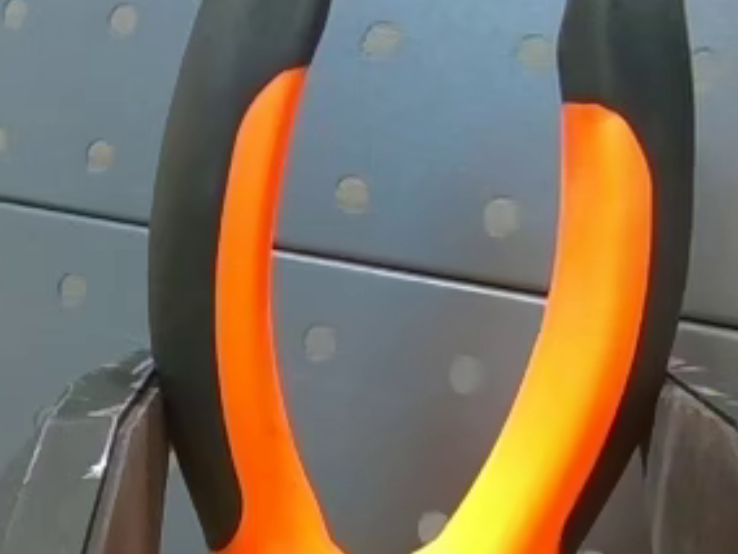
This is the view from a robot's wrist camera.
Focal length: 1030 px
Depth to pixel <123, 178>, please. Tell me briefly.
Close to 195 mm.
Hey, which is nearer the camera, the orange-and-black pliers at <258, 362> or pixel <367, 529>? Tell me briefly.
Closer: the orange-and-black pliers at <258, 362>
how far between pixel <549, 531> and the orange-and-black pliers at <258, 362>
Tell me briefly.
Roughly 40 mm in a straight line.
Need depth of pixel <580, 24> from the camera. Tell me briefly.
Around 120 mm.
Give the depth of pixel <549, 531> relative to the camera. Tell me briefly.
Approximately 121 mm.
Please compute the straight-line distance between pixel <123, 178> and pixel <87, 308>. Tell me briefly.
About 26 mm apart.
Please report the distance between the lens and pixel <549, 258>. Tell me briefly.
Depth: 164 mm.
